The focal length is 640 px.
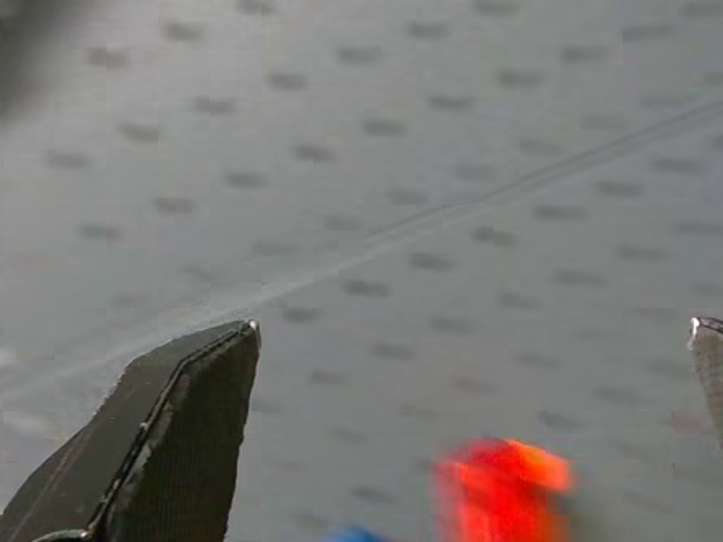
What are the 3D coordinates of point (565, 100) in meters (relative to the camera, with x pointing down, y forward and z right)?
(-0.065, 0.239, 0.078)

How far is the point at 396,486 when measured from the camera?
0.826 ft

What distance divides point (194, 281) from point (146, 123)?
5.8 cm

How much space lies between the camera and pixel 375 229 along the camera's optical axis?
24.1 centimetres

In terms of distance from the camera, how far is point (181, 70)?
228 millimetres

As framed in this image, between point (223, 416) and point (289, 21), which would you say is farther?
point (289, 21)

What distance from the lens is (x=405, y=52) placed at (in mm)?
232

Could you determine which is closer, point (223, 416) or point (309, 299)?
point (223, 416)

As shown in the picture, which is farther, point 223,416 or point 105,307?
point 105,307

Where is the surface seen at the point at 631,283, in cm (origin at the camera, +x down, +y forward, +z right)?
(0.5, 25.0, 10.9)

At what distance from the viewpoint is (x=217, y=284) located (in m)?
0.239

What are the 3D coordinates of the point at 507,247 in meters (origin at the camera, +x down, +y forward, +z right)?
(-0.009, 0.245, 0.057)

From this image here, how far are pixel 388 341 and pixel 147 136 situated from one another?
4.49 inches

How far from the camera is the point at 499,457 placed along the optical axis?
25.3 centimetres

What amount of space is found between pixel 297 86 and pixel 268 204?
44 mm

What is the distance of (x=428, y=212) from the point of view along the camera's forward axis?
9.50 inches

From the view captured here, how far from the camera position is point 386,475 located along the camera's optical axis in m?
0.251

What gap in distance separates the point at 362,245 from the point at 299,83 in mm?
63

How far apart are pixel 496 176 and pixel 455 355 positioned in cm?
7.1

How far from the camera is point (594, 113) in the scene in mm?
240

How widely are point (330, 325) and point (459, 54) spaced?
0.112m
